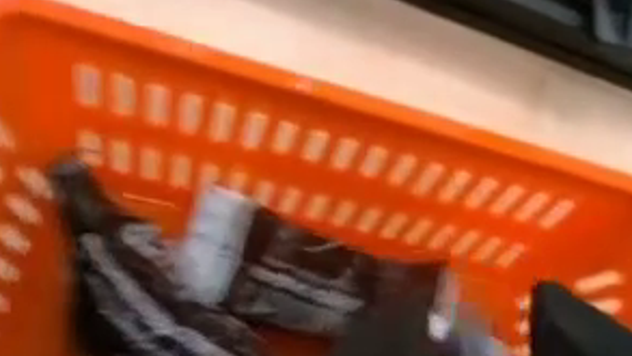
point (525, 85) depth value = 23.5 centimeters
depth of point (402, 117) = 15.4 centimeters
sensor-to-point (95, 344) distance = 15.9 centimeters
d_depth(point (486, 102), point (14, 326)) = 6.2 centimeters
